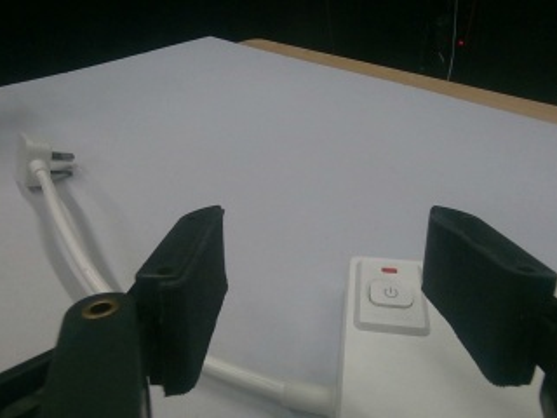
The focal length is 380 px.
From the look of it, pixel x=395, y=303 is 15.4 cm from the camera.
Between pixel x=395, y=246 and the power button at x=389, y=293, the one closer to the camera is the power button at x=389, y=293.
In terms of distance to the camera, between pixel x=0, y=68 and pixel x=355, y=394 the larger belongs to pixel x=0, y=68.
Going straight from the power button at x=389, y=293 to pixel x=0, y=68 covers 80.0 cm.
Relative to the camera, pixel x=462, y=131 sits at a depth of 32.9 cm.
From the look of it, pixel x=350, y=164 is 29.5 cm from the camera.
